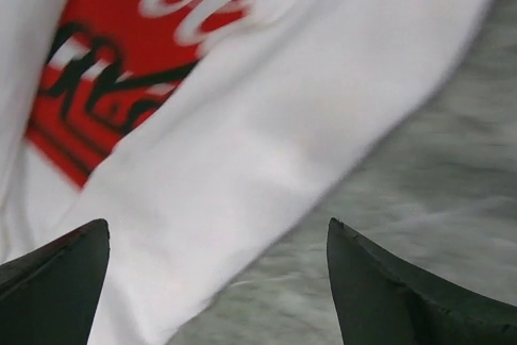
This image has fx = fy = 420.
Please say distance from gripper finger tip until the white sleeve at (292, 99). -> 8.1 cm
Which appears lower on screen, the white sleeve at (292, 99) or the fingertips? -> the fingertips
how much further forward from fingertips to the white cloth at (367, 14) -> 8.2 cm
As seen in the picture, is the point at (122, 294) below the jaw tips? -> yes
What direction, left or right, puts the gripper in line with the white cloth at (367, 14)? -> right
